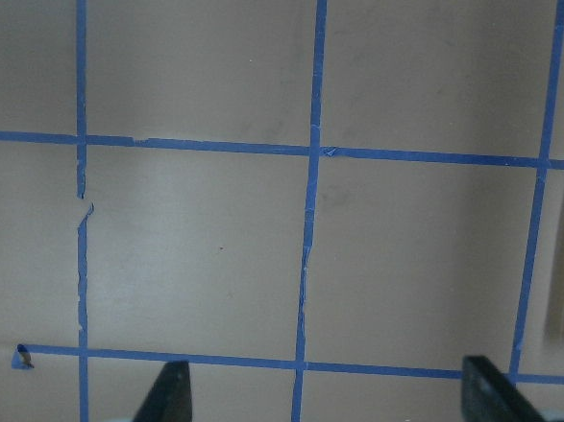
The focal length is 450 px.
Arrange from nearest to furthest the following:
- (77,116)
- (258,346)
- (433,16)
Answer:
(433,16) < (77,116) < (258,346)

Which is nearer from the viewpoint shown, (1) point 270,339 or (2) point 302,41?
(2) point 302,41

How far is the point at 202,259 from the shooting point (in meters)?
0.488

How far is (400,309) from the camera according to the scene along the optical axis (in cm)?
48.8

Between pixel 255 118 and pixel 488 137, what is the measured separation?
0.791ft

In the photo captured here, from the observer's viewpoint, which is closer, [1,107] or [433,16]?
[433,16]

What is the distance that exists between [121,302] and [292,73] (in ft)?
1.017

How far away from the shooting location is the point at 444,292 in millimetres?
483

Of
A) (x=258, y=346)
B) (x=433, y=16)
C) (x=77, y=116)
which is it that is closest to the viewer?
(x=433, y=16)

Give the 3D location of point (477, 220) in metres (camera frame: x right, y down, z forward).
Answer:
(0.206, 0.010, 0.469)

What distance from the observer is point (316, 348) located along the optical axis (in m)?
0.499

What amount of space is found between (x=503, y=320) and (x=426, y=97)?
0.258 metres

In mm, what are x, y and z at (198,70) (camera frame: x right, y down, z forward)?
(-85, -144, 456)

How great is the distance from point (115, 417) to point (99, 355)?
7.8 cm

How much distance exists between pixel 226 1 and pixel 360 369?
0.417 meters

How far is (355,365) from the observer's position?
0.500 metres

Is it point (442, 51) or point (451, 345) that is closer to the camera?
point (442, 51)

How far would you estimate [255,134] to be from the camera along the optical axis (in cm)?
46.4

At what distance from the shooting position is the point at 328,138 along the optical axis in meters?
0.462

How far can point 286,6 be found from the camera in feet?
1.453

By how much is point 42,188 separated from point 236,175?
20.9 centimetres

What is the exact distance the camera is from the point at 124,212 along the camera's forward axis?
48.3cm

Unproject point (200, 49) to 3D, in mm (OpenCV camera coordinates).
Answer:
(-83, -164, 453)
